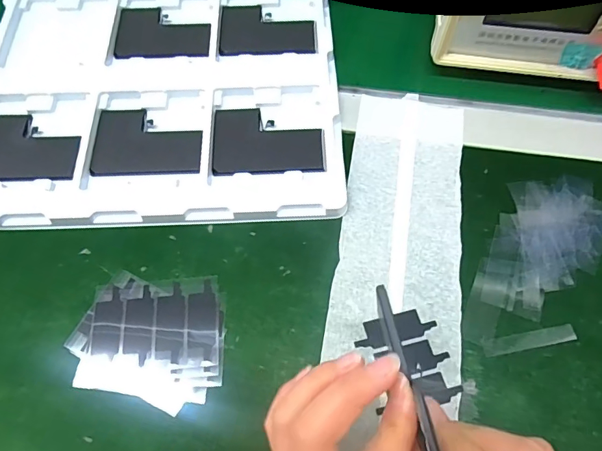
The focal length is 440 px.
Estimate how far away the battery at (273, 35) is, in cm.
42.4
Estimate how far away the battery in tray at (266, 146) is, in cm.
36.7
